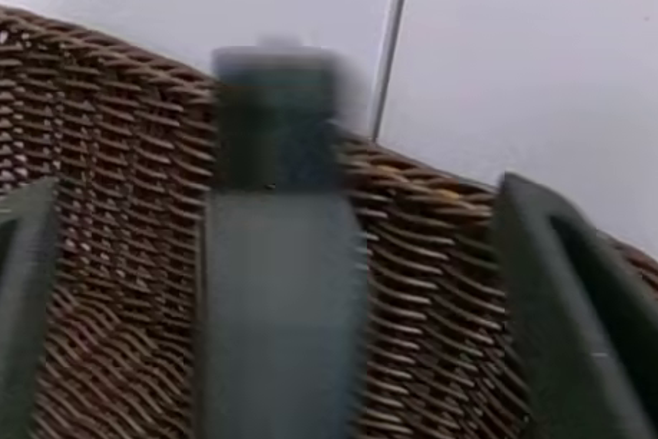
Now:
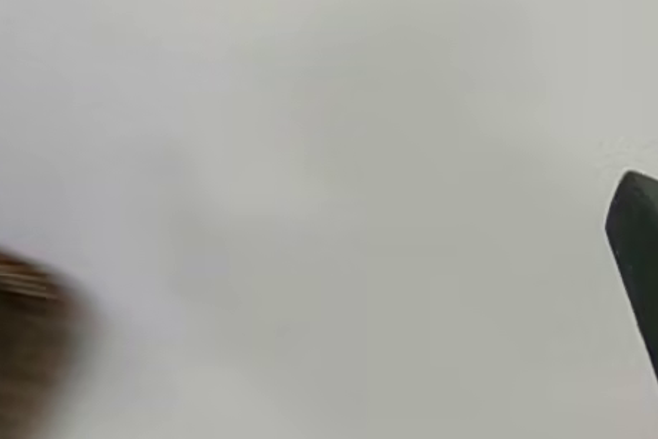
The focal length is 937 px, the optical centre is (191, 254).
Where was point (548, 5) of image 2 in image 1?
out of view
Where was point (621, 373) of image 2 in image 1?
out of view
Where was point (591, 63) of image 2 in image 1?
out of view
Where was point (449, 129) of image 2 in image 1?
out of view
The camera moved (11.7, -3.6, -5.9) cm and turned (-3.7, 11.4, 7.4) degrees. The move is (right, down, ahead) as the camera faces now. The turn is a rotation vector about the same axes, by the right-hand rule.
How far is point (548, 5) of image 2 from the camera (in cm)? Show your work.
Same point in image 1: out of view, so can't triangulate
Estimated depth ≈ 21.3 cm
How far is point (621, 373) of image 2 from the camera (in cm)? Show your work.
Same point in image 1: out of view, so can't triangulate
Estimated depth ≈ 25.1 cm
